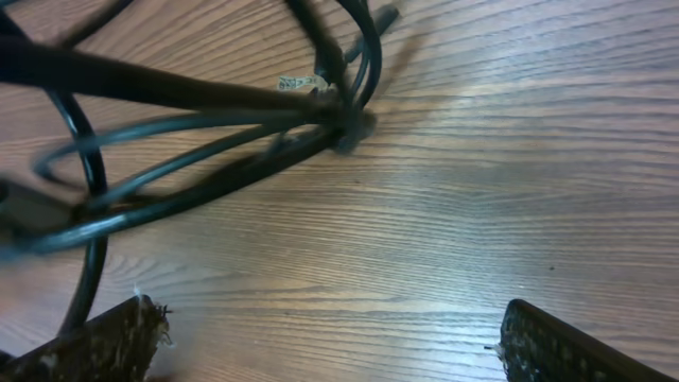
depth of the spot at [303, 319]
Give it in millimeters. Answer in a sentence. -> The spot at [303, 319] lies at roughly 337 millimeters from the camera.
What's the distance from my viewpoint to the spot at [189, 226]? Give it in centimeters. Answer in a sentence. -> Measured from the camera, the spot at [189, 226] is 37.8 centimeters away.
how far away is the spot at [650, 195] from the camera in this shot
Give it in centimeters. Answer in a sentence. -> From where the picture was taken, the spot at [650, 195] is about 19.9 centimeters away.
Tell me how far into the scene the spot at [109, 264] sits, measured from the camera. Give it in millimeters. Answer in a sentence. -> Along the camera's viewing axis, the spot at [109, 264] is 466 millimeters out.
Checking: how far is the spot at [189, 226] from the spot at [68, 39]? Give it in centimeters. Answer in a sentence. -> The estimated distance from the spot at [68, 39] to the spot at [189, 226] is 26.2 centimeters.
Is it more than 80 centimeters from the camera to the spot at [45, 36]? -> nope
